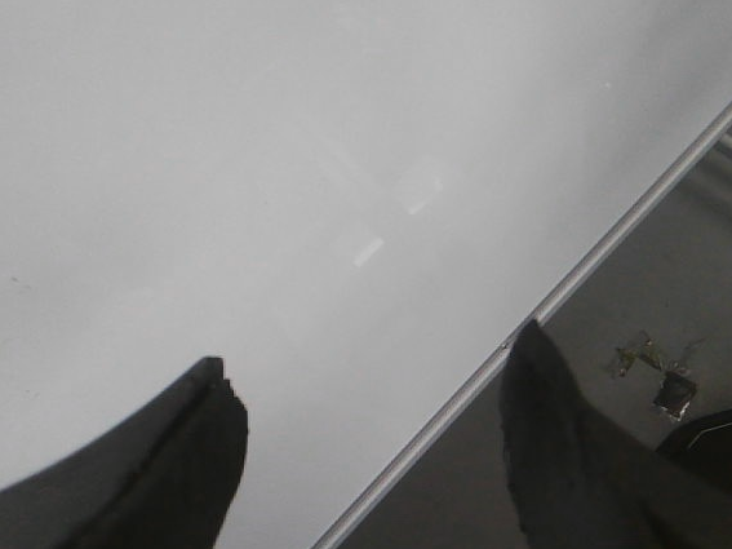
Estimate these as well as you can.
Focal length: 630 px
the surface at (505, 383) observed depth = 0.12m
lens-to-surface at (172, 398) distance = 0.10m
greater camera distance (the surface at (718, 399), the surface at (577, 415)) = the surface at (718, 399)
